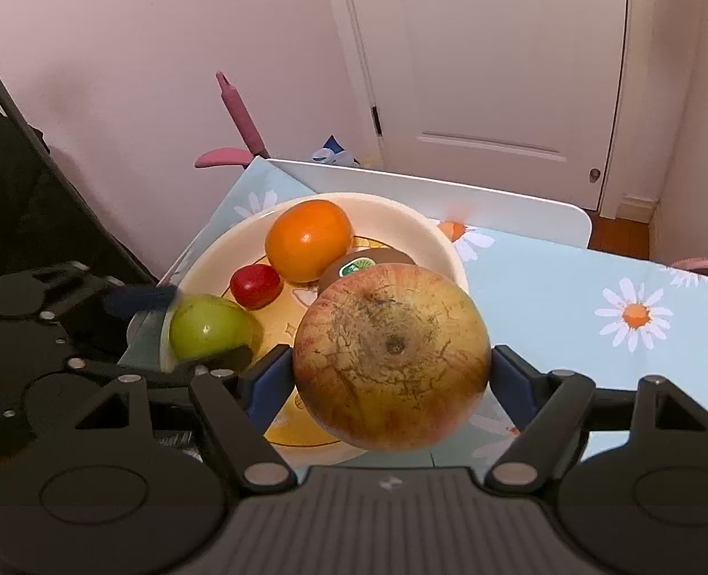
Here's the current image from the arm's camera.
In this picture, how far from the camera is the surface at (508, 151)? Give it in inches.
47.8 inches.
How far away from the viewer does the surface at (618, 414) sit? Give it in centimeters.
7.9 centimeters.
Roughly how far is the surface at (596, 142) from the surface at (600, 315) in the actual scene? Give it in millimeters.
1049 millimeters.
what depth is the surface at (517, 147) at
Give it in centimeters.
118.6 centimeters.
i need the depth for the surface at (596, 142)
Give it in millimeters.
1027 millimeters.
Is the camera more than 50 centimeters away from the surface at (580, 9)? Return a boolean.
True
